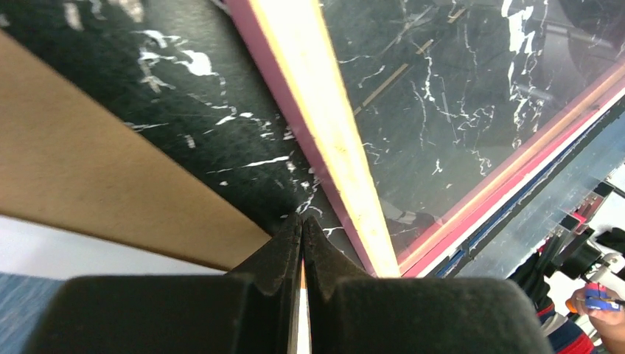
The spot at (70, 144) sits 7.6 centimetres from the camera.
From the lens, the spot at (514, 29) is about 16.2 centimetres away.
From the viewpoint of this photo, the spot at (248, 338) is 3.7 centimetres away.
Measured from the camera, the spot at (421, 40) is 12.9 centimetres away.
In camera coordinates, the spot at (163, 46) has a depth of 7.9 centimetres.
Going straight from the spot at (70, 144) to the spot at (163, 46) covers 3.3 centimetres.
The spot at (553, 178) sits 40.6 centimetres from the camera.
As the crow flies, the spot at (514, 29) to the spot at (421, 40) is 7.1 centimetres.
